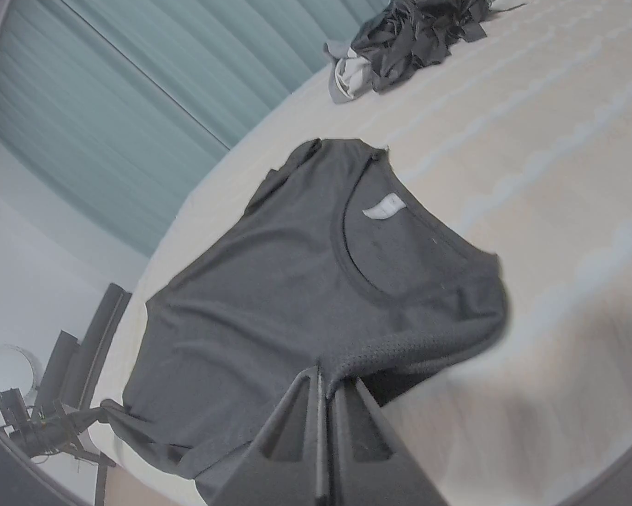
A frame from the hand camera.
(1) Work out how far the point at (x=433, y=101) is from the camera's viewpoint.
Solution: Approx. 238 millimetres
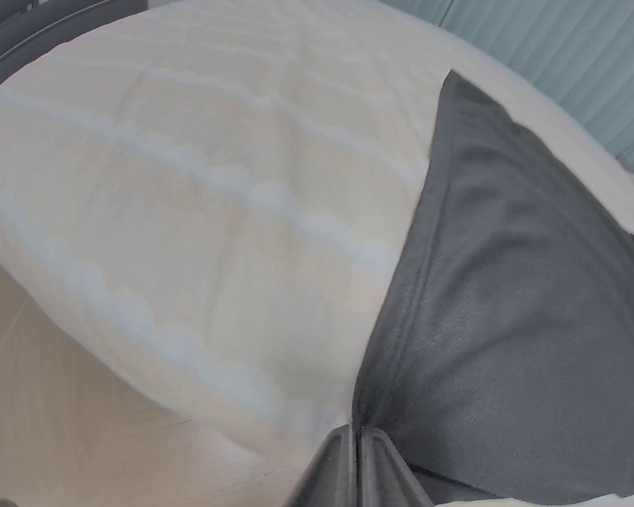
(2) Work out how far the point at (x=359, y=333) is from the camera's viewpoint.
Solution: Approx. 95 millimetres
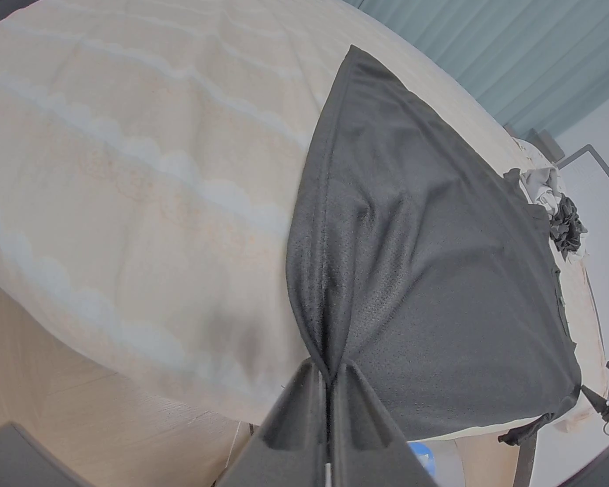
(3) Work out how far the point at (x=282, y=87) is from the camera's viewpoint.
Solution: Approx. 174 millimetres
